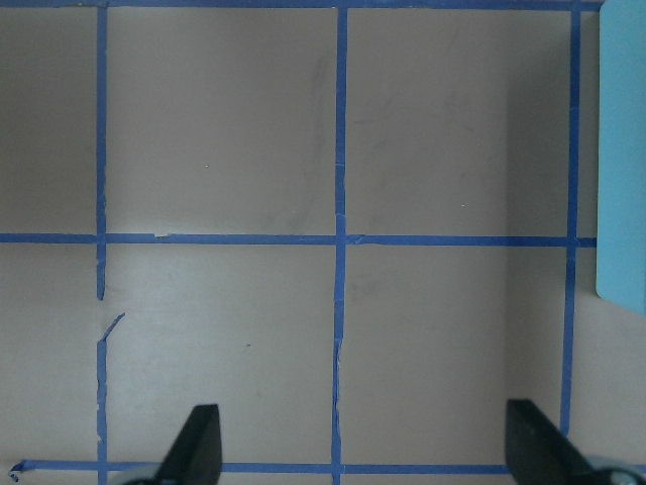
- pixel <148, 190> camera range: 47.8 cm
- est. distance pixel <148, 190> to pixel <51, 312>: 16.3 cm
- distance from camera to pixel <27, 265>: 48.0 cm
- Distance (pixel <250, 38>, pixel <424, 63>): 17.8 cm
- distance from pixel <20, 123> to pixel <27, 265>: 14.5 cm
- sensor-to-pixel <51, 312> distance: 48.3 cm
